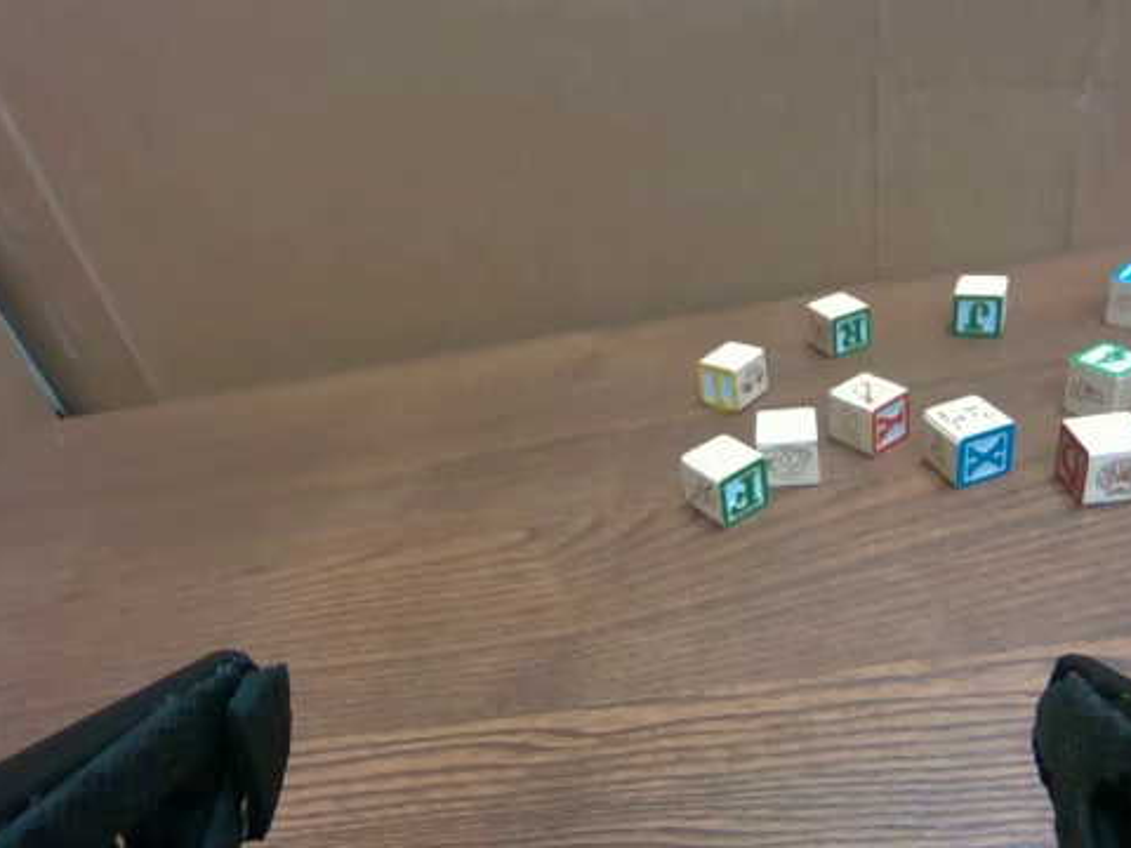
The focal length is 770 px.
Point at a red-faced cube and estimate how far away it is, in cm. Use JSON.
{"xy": [868, 401], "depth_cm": 40.0}
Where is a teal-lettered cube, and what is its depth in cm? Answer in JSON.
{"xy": [983, 286], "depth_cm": 49.4}
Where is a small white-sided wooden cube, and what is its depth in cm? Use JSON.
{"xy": [1108, 444], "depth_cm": 33.7}
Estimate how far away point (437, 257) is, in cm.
62.8
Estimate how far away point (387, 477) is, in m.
0.48
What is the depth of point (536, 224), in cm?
60.7
